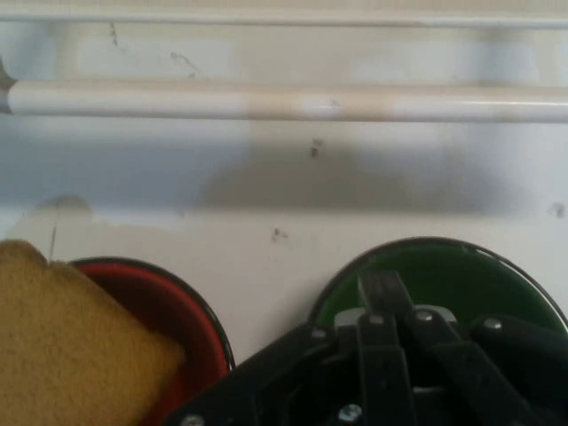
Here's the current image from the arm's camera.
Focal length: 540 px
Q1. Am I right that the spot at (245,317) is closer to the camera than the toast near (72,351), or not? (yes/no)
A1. No

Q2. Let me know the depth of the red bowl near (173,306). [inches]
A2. That's 12.0 in.

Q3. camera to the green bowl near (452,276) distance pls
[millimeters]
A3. Roughly 317 mm.

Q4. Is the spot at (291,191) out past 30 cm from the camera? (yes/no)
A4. Yes

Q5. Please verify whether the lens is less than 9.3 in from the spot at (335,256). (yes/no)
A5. No

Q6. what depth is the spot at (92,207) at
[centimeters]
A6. That's 38.7 cm.

